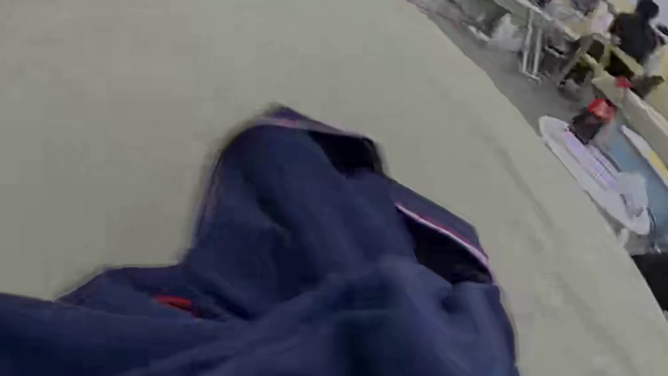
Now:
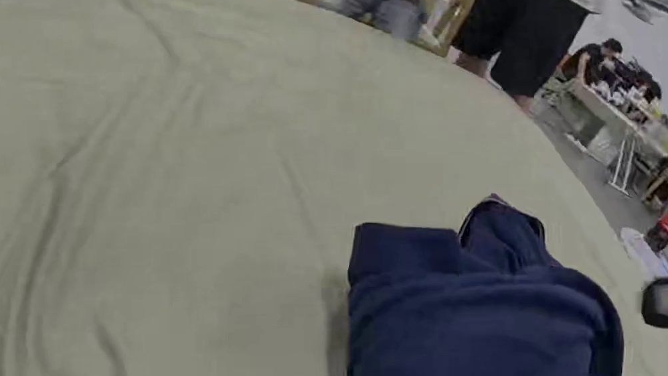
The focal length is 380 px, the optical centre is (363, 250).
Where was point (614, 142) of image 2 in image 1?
[520, 29]
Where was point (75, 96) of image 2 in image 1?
out of view
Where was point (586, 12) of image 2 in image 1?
out of view
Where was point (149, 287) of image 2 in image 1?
out of view
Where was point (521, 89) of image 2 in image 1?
out of view
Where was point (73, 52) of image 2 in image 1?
out of view
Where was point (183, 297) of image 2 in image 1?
out of view
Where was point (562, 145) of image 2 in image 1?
[464, 38]
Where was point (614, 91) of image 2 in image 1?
out of view
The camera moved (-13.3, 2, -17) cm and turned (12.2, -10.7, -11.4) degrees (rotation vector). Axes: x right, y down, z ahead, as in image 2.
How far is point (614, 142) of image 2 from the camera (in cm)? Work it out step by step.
In image 1: (520, 29)
Lens distortion: too large to triangulate
Depth ≈ 309.5 cm
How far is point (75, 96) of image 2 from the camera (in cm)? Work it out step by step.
In image 1: out of view, so can't triangulate
Depth ≈ 30.5 cm
